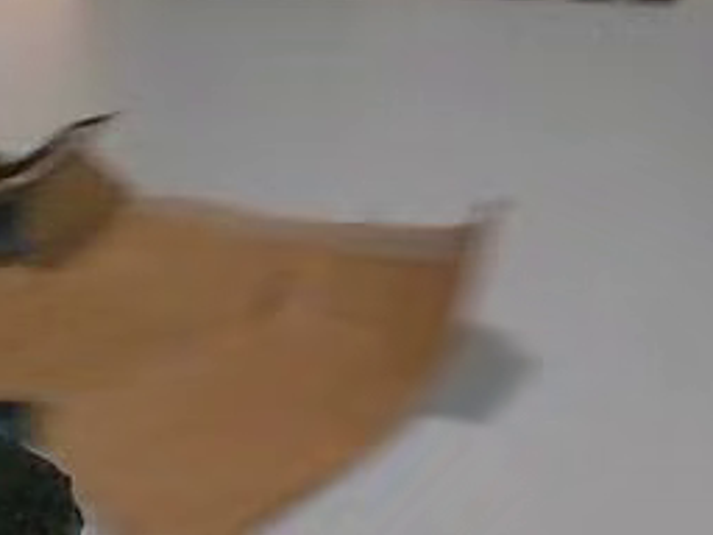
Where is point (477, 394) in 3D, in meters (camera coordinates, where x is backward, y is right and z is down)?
(-0.306, 0.033, 0.035)

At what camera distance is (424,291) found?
0.320 meters

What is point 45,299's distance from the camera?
352 millimetres

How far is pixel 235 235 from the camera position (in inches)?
14.81

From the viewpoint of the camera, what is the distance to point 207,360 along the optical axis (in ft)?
1.020

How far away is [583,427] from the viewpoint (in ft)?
0.948

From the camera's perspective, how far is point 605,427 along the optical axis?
289mm

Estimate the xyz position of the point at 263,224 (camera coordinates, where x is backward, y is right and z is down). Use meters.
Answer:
(-0.376, -0.032, -0.014)

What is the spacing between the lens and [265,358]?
1.032ft

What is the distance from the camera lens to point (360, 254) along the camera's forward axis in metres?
0.344

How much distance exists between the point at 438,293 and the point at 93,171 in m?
0.145

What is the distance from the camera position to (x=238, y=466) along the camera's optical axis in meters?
0.267

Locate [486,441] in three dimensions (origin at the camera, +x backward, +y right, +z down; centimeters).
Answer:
(-28.4, 3.3, 4.5)
